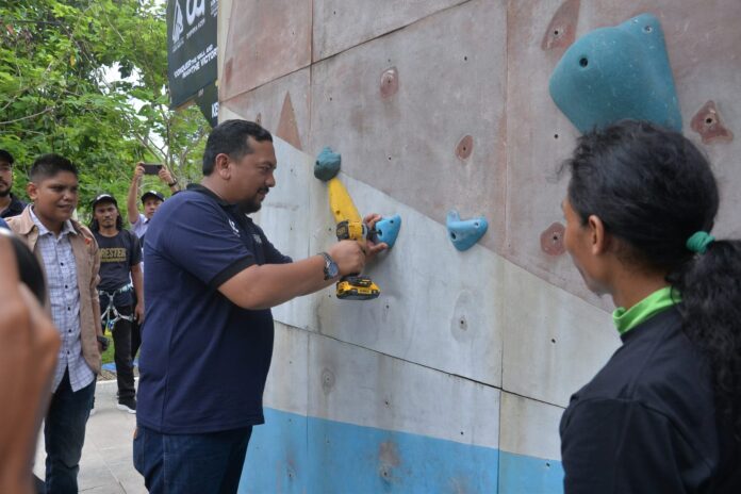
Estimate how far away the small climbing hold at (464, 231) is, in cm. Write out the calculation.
Edge pixels: (446, 226), (488, 226)
Real size ≈ 14.1 cm
Size in pixels = 488 - 446 = 42 px
Focal length ≈ 610 px
Depth = focal length × real size / size in pixels = 610 × 14.1 / 42 = 204.8 cm
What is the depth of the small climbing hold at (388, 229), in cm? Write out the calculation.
Edge pixels: (389, 215), (389, 248)
Real size ≈ 12.6 cm
Size in pixels = 248 - 215 = 33 px
Depth = focal length × real size / size in pixels = 610 × 12.6 / 33 = 232.9 cm
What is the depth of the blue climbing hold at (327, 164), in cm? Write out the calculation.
Edge pixels: (325, 147), (325, 182)
Real size ≈ 15.7 cm
Size in pixels = 182 - 147 = 35 px
Depth = focal length × real size / size in pixels = 610 × 15.7 / 35 = 273.6 cm
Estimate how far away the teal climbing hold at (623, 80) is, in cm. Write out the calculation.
Edge pixels: (548, 84), (675, 84)
Real size ≈ 31.4 cm
Size in pixels = 675 - 548 = 127 px
Depth = focal length × real size / size in pixels = 610 × 31.4 / 127 = 150.8 cm
